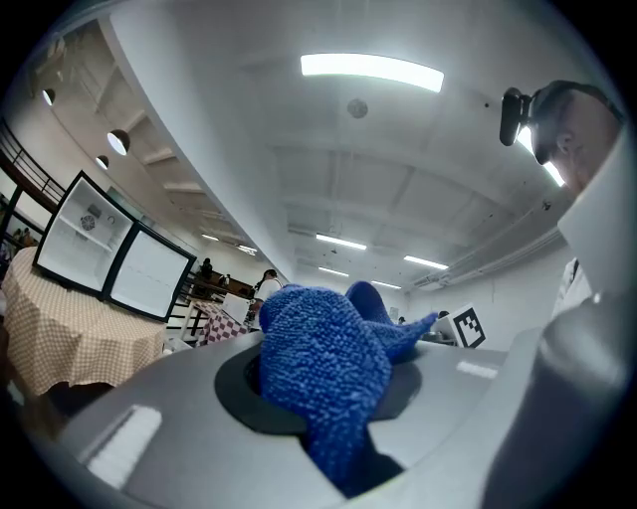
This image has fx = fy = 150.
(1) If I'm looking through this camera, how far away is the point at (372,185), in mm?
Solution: 2826 millimeters
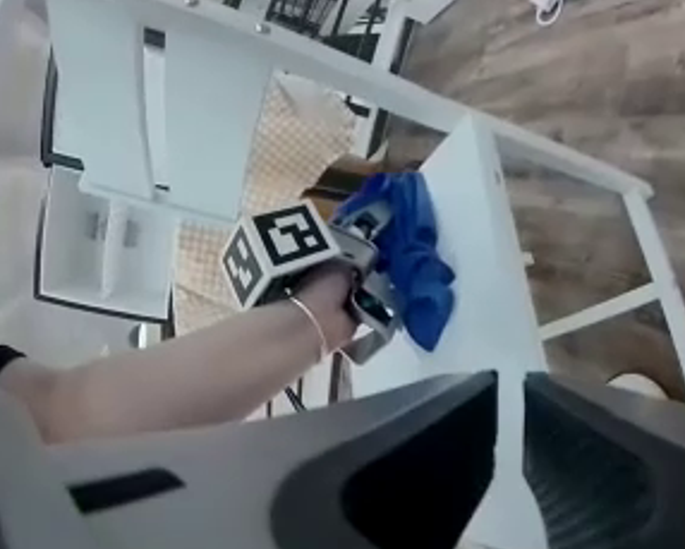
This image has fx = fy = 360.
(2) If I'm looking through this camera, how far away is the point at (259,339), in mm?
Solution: 295 millimeters
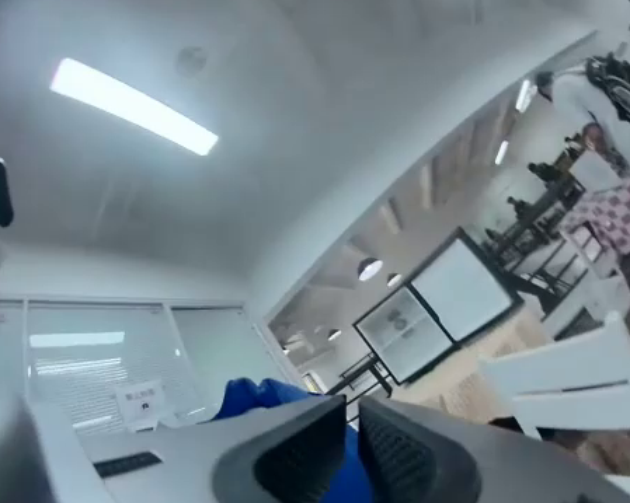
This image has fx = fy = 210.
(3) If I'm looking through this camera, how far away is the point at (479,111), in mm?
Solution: 1770 millimeters
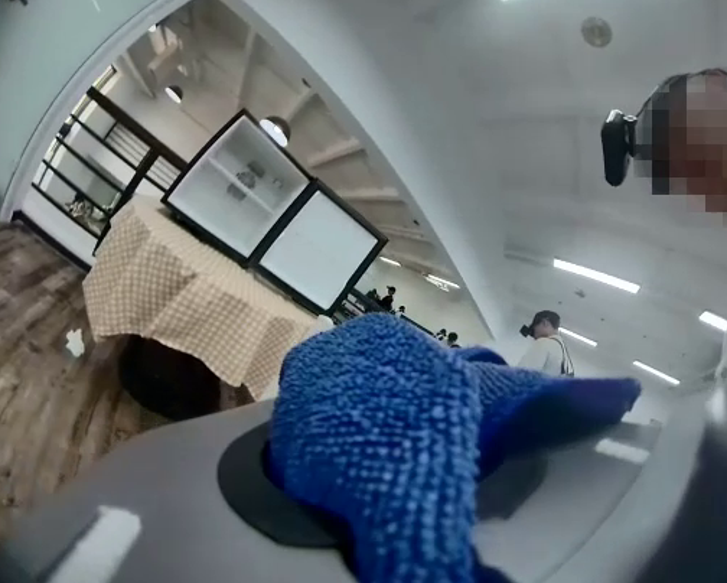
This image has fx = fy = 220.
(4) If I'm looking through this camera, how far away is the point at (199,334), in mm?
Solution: 530 millimeters
